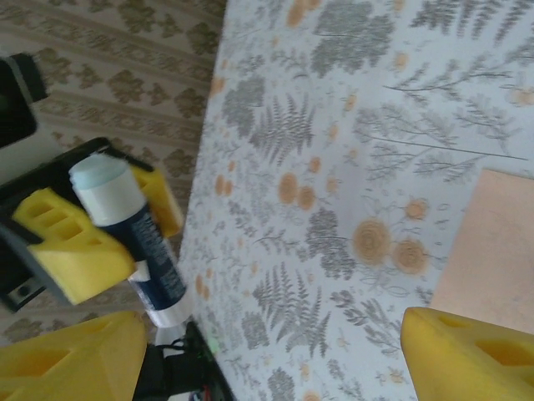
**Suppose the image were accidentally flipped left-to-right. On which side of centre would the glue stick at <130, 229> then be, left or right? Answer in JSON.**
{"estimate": "right"}

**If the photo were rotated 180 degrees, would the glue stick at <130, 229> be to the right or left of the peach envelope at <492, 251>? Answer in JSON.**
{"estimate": "right"}

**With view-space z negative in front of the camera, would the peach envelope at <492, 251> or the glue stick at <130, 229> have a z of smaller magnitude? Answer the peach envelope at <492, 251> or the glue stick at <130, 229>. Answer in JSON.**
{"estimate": "the glue stick"}

